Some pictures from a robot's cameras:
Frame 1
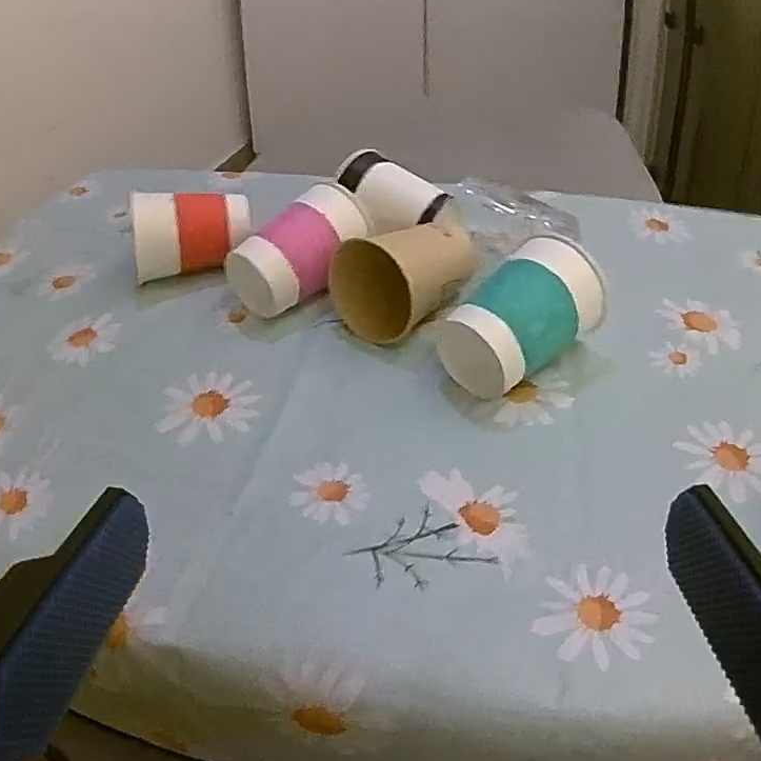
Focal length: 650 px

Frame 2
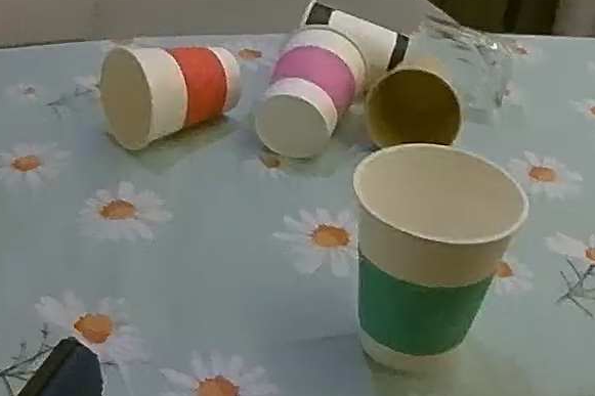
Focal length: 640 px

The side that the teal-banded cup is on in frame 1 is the right.
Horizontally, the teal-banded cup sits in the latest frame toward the right.
